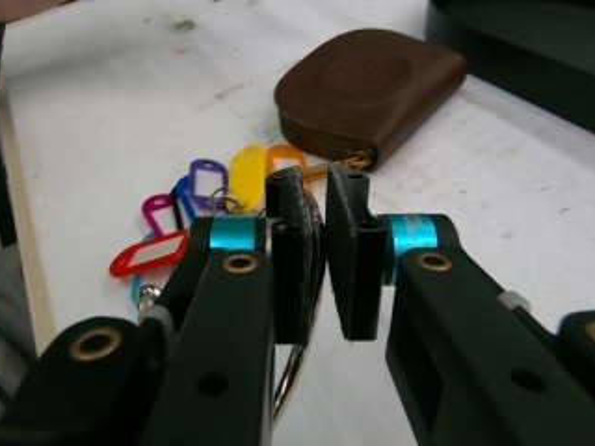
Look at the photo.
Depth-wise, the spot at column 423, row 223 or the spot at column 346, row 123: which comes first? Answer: The spot at column 423, row 223.
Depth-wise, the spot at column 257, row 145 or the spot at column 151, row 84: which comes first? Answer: The spot at column 257, row 145.
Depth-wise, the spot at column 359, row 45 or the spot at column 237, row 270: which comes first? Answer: The spot at column 237, row 270.
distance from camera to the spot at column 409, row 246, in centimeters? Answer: Around 8.2 cm.
